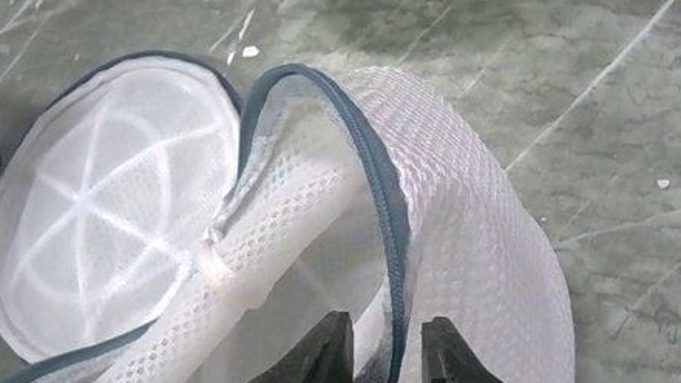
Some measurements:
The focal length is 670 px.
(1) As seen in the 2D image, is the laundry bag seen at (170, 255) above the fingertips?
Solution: yes
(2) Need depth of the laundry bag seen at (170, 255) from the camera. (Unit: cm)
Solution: 28.1
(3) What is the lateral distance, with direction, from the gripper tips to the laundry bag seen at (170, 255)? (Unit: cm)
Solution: left 9.6
